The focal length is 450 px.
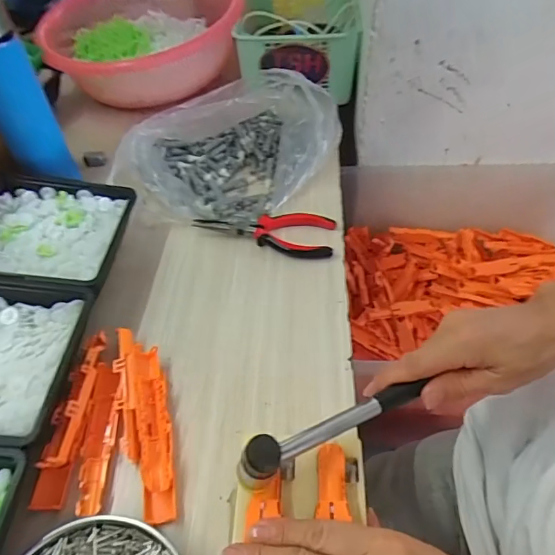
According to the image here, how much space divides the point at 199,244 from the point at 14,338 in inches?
8.11

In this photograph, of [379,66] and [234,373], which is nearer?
[234,373]

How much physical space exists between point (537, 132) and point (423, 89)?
18.7cm

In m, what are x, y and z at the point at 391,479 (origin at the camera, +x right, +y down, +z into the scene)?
(0.110, 0.194, 0.431)

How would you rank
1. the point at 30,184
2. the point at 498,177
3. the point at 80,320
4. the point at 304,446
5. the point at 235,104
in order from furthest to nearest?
the point at 498,177
the point at 235,104
the point at 30,184
the point at 80,320
the point at 304,446

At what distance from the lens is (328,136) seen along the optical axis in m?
0.575

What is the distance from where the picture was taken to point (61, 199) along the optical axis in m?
0.493

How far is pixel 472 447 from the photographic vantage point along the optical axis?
412 millimetres

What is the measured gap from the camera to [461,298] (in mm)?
749

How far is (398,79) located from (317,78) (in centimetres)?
14.8

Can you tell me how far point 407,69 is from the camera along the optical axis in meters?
0.603

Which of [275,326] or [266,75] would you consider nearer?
[275,326]

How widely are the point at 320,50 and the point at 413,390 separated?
0.518 metres

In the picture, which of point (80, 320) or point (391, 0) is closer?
point (80, 320)

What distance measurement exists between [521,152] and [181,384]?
0.605m

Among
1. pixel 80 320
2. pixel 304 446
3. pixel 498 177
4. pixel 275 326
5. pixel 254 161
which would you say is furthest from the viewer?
pixel 498 177

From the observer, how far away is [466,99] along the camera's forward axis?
0.627 metres

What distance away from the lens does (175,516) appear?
0.322m

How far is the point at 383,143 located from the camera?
26.67 inches

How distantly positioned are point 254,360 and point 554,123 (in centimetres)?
56.3

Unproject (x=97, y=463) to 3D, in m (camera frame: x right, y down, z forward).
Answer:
(-0.140, 0.145, 0.350)

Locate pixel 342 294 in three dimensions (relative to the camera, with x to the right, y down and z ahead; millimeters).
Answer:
(66, 17, 459)

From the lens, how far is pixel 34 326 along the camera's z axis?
15.74 inches
